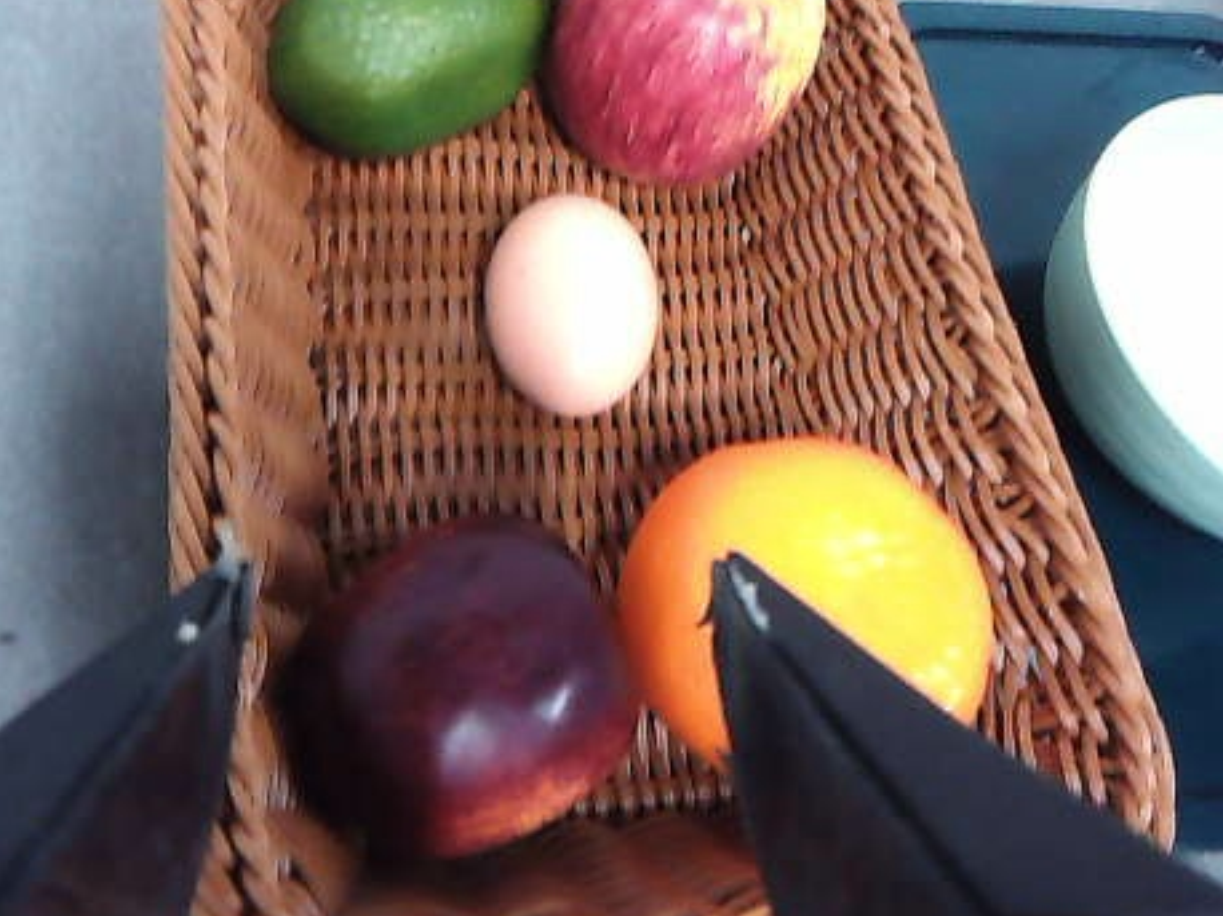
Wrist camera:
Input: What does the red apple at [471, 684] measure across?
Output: 68mm
